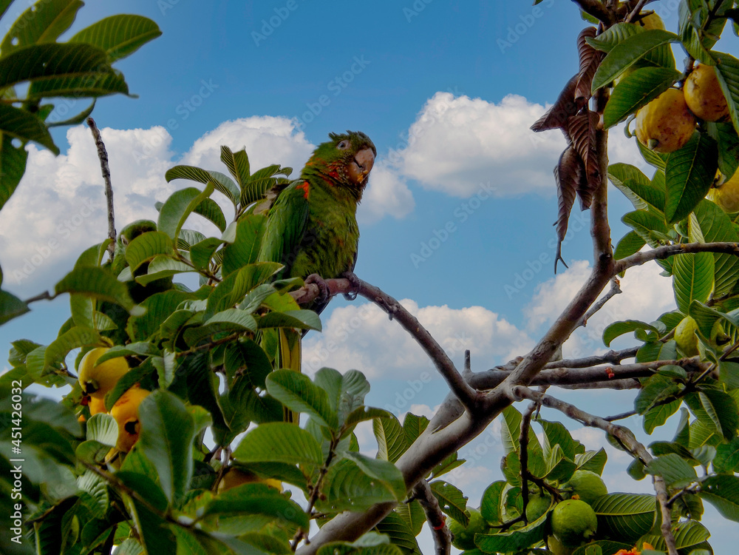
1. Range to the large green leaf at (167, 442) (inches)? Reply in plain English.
Relative to the camera, the large green leaf at (167, 442) sits at a depth of 20.1 inches.
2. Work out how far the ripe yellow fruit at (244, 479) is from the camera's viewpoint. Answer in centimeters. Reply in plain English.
Measured from the camera, the ripe yellow fruit at (244, 479) is 69.4 centimeters away.
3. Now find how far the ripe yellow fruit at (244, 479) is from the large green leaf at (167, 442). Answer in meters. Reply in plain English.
Taking depth into account, the large green leaf at (167, 442) and the ripe yellow fruit at (244, 479) are 0.204 meters apart.
